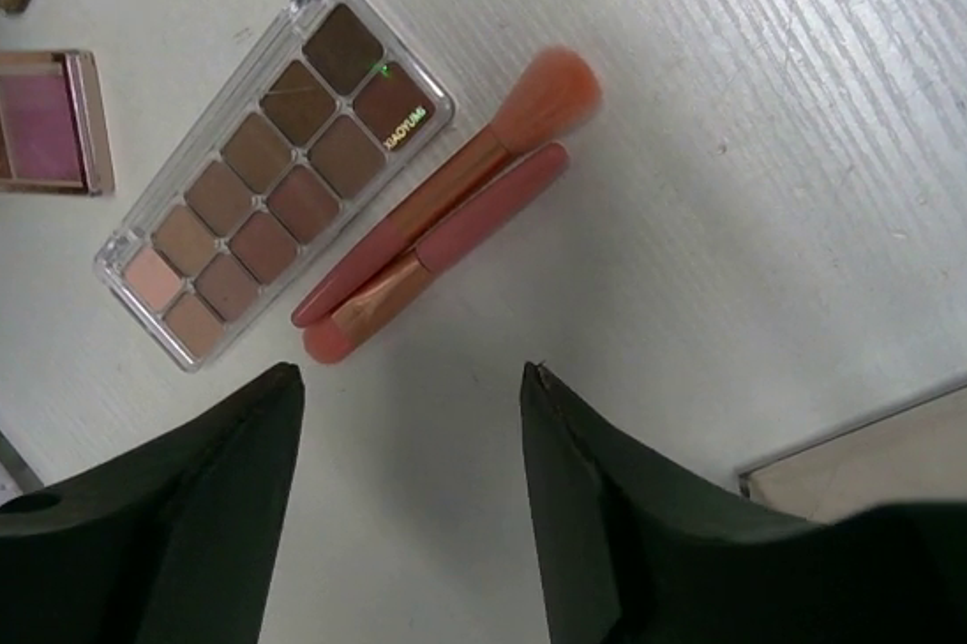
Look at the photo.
Input: How far are the fingers' ends from the pink stick at x=438, y=237? Roughly is fine. Say it as you would aloud.
Output: six centimetres
